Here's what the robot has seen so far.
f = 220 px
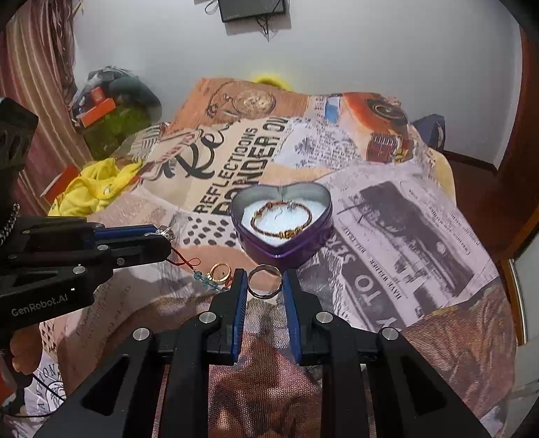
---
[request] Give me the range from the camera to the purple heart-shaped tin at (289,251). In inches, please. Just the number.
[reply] 6.7
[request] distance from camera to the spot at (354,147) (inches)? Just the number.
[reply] 14.1
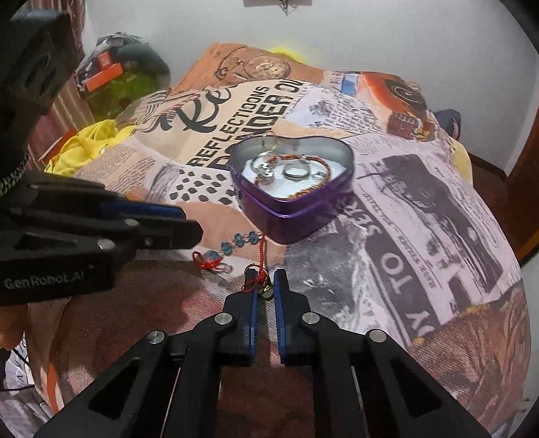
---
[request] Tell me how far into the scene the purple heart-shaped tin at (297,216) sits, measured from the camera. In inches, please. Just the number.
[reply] 5.0
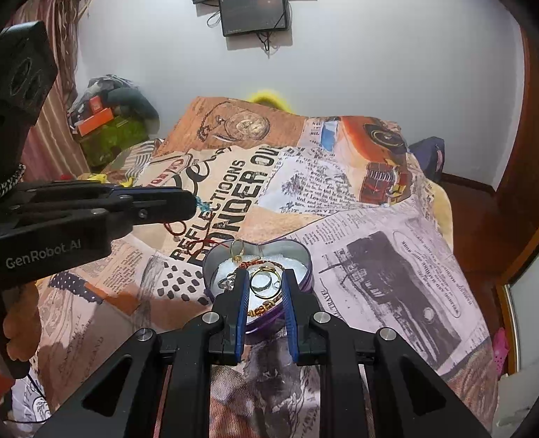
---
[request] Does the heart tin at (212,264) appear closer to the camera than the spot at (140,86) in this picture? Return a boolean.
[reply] True
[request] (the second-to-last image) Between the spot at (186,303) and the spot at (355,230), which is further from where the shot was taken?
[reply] spot at (355,230)
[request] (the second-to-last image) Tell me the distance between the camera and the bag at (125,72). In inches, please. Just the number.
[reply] 39.8
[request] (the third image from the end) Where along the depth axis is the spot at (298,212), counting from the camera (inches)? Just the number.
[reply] 8.3
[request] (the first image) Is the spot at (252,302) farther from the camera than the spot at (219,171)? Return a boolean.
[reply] False
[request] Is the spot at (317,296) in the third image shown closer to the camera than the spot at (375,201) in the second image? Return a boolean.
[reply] False
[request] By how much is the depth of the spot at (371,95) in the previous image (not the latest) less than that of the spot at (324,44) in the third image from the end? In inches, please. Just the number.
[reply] 19.4
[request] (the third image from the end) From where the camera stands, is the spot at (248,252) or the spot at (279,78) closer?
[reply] spot at (248,252)
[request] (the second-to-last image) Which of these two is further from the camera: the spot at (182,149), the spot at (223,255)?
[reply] spot at (182,149)
